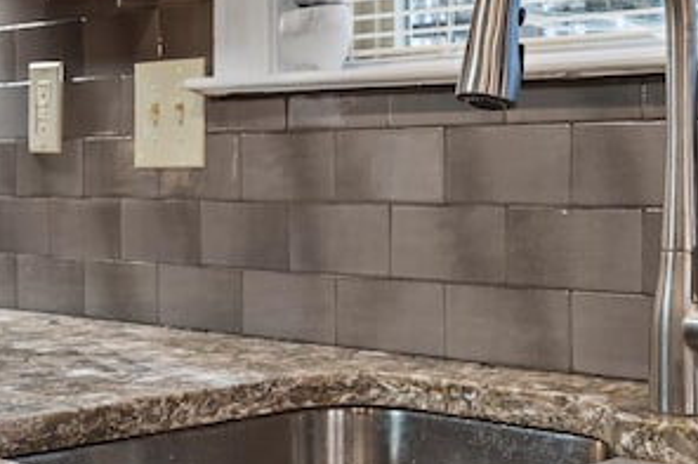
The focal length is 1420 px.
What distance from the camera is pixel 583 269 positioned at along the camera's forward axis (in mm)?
1369

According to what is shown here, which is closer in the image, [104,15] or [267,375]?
[267,375]

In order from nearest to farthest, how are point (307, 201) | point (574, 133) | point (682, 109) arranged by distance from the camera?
point (682, 109) → point (574, 133) → point (307, 201)

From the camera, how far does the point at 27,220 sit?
6.69 feet

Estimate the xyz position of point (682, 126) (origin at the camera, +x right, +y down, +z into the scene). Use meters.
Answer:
(0.27, -0.09, 1.14)

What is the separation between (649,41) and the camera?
1378 mm

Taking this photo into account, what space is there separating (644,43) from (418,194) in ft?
0.97

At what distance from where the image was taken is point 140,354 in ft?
5.12

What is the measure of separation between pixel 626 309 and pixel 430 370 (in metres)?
0.21

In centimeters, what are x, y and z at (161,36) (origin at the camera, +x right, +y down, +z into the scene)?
(-24, -25, 181)

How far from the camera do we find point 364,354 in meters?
1.55

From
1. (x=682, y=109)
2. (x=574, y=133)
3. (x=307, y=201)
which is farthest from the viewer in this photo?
(x=307, y=201)

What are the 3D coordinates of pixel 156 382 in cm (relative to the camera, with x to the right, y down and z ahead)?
(-18, 14, 136)

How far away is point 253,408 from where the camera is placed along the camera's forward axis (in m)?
1.36

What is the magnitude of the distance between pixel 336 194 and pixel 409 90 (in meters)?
0.16

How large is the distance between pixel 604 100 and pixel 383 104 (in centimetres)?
30

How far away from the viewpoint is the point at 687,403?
1136 millimetres

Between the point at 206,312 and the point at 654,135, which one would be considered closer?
the point at 654,135

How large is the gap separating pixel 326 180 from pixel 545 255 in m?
0.32

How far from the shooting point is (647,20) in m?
1.43

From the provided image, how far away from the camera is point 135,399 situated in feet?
4.19

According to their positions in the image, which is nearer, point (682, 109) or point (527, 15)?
point (682, 109)

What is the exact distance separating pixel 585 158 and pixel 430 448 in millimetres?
313
